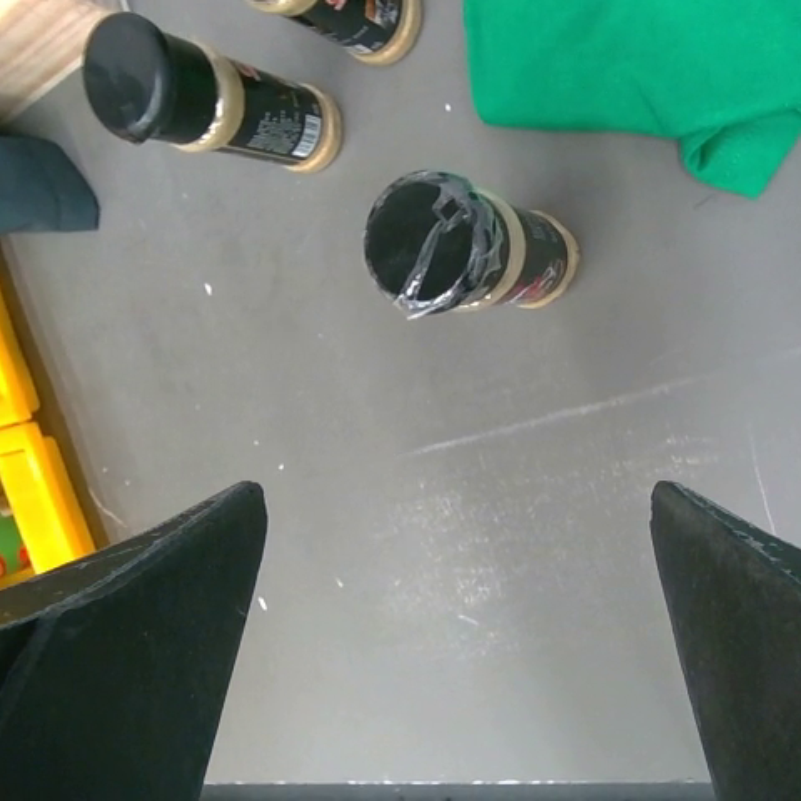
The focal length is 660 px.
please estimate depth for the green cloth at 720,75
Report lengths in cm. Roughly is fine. 23 centimetres
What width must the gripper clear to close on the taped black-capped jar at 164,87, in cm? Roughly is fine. 4 centimetres
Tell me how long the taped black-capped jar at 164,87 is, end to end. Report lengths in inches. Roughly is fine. 4 inches
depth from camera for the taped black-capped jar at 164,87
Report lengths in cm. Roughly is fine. 22 centimetres
